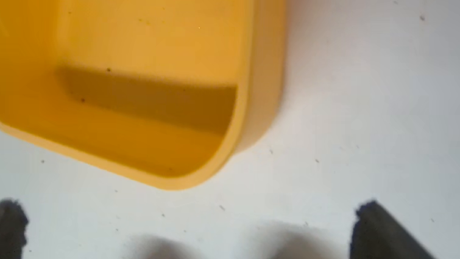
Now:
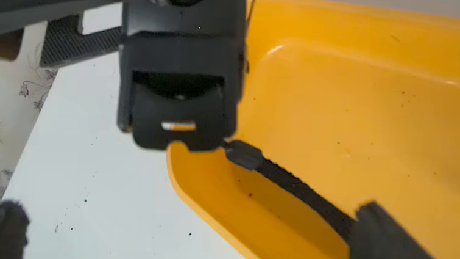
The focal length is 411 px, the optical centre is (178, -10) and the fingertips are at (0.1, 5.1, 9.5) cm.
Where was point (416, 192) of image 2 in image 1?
[206, 34]
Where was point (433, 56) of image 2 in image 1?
out of view
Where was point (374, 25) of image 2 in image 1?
out of view
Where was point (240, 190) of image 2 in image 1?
[73, 100]
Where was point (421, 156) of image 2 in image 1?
[201, 1]
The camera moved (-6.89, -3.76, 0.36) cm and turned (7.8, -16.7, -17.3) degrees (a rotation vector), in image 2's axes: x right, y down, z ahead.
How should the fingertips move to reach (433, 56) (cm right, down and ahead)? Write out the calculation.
In image 1: out of view, so can't triangulate
Depth by eye ≈ 26.5 cm
Right of the camera ≈ 16.4 cm
Down from the camera ≈ 4.0 cm
From the fingertips = (right, down, depth) - fingertips = (16.4, 4.0, 26.5) - (0.1, 5.1, 9.5) = (16.3, -1.1, 17.0) cm
Would closing now pinch that exact spot? no
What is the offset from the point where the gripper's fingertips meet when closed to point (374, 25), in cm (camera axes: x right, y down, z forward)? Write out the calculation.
In image 1: out of view, so can't triangulate
Depth by eye ≈ 27.8 cm
Right of the camera ≈ 13.2 cm
Down from the camera ≈ 2.2 cm
From the fingertips = (right, down, depth) - fingertips = (13.2, 2.2, 27.8) - (0.1, 5.1, 9.5) = (13.1, -2.9, 18.3) cm
Would closing now pinch that exact spot? no
